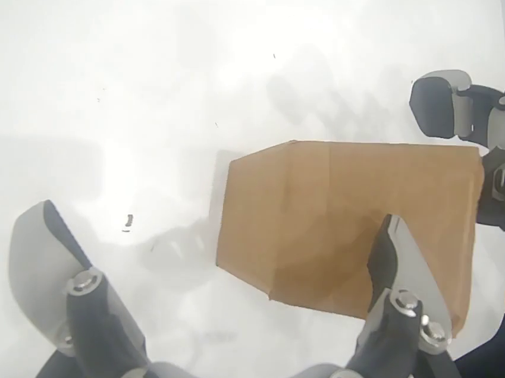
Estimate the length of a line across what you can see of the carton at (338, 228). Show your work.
Actual size: about 15.2 cm
Opposite edges: (209, 215), (473, 243)
Apparent size = sqrt((473 - 209)^2 + (243 - 215)^2) = 265 px
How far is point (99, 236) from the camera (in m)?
0.17
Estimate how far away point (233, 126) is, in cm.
21.0
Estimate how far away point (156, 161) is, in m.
0.19
